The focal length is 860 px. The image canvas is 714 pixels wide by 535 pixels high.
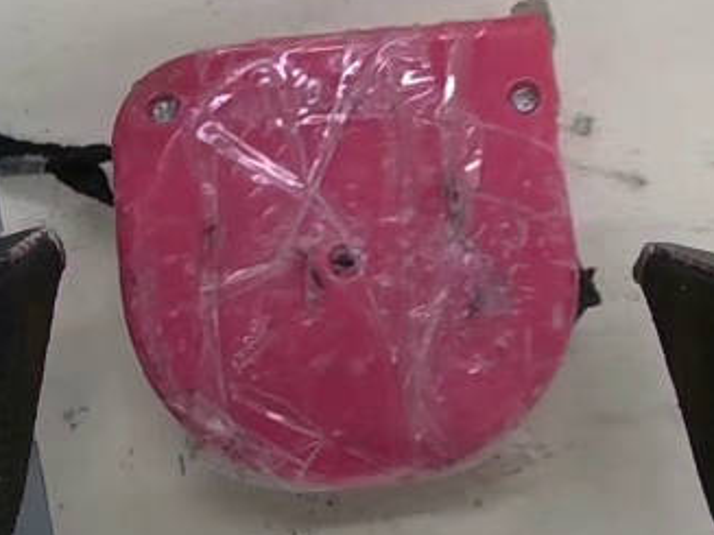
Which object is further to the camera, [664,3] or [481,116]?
[664,3]

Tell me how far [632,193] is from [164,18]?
71 millimetres

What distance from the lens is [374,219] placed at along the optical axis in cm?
10.1

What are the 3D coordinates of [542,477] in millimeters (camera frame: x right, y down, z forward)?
(24, 28, 117)

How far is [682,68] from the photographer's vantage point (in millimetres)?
127

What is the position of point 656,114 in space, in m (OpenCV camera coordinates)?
(0.043, -0.022, 0.126)

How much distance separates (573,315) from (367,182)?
2.9cm

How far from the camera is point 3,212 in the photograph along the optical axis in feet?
0.376

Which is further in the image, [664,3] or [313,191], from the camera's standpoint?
[664,3]

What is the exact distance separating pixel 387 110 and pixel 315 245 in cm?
1.9

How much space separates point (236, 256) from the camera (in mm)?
99

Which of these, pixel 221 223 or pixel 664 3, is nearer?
pixel 221 223

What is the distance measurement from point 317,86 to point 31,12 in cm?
4.8

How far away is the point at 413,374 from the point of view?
3.97 inches

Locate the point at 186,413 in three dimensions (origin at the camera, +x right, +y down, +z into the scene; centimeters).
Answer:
(-2.0, 1.7, 10.1)

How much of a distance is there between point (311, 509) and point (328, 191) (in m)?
0.044

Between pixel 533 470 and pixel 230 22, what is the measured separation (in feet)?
0.246

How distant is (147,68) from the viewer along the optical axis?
0.120 metres

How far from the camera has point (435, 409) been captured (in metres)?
0.102

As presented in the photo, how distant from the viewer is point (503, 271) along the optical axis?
0.102 m

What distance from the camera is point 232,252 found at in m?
0.099
